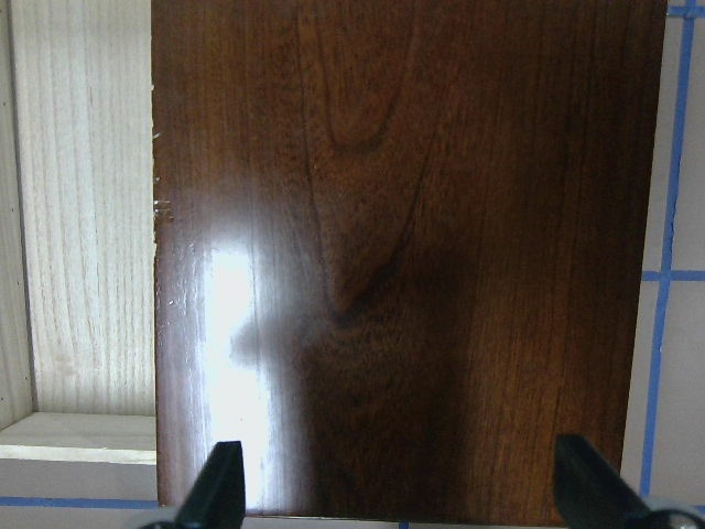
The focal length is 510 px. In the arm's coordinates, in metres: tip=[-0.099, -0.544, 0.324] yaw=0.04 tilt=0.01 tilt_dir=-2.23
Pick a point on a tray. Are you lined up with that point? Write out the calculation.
Tray: at (82, 219)
Where the gripper would land: (380, 347)
Gap right in the image: about -0.270 m
Gap up in the image: about 0.068 m
Image right, in the arm's axes = (cos(yaw), sin(yaw)) = (cos(0.04), sin(0.04)) = (0.999, 0.040)
Image up, in the arm's axes = (-sin(yaw), cos(yaw)) = (-0.040, 0.999)
Move = gap right * image right + gap up * image up = -0.270 * (0.999, 0.040) + 0.068 * (-0.040, 0.999) = (-0.272, 0.057) m
Goal = tip + move = (-0.099, -0.544) + (-0.272, 0.057) = (-0.371, -0.487) m
Distance to move = sqrt((-0.272)^2 + 0.057^2) = 0.278 m
Lined up (within 0.02 m)? 0.278 >= 0.02, so no
